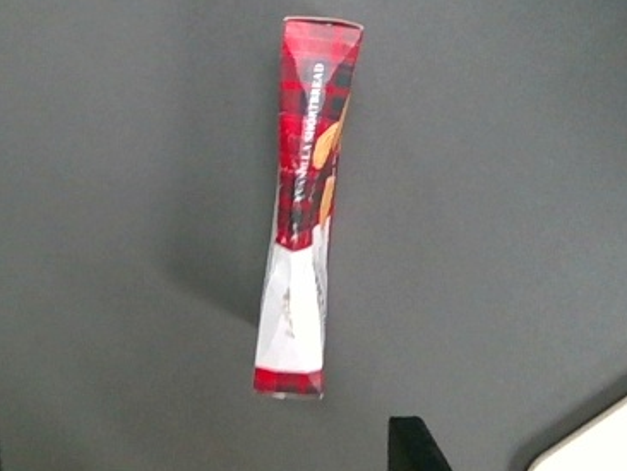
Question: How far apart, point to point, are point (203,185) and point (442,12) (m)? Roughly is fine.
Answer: Roughly 0.20 m.

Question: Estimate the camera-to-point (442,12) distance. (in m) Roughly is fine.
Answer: Roughly 0.44 m.

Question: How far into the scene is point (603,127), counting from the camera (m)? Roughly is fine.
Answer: Roughly 0.46 m.

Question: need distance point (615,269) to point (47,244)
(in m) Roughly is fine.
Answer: Roughly 0.40 m.

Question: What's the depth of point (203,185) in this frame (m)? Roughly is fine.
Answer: Roughly 0.46 m.

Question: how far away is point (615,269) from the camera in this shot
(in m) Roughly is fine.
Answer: Roughly 0.49 m.

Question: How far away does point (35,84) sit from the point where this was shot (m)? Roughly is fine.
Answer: Roughly 0.43 m.

